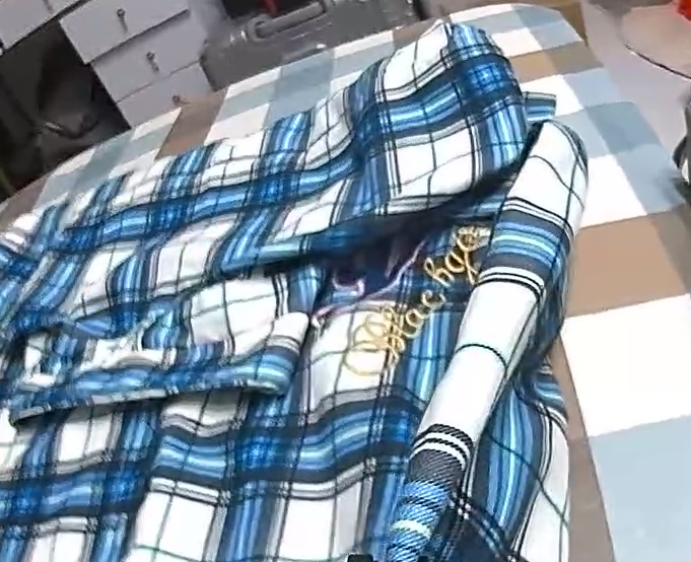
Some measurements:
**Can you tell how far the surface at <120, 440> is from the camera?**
312 mm

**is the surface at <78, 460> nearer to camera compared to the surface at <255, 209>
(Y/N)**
Y

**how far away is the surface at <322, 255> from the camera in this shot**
334 mm

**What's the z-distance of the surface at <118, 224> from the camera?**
432 mm

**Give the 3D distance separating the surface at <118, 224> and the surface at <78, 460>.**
182 mm

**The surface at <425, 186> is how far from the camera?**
324 mm

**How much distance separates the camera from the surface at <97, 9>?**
1412 mm

